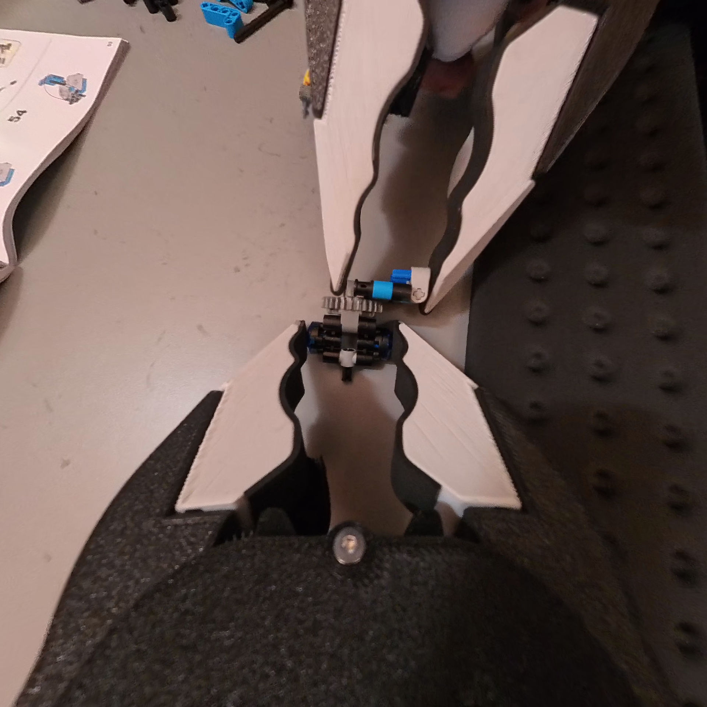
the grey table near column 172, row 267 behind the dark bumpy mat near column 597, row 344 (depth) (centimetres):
4.4
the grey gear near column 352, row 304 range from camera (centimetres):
12.8
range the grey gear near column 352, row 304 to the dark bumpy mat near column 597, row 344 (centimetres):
10.5
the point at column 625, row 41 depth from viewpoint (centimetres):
8.6
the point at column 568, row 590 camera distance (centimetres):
4.9
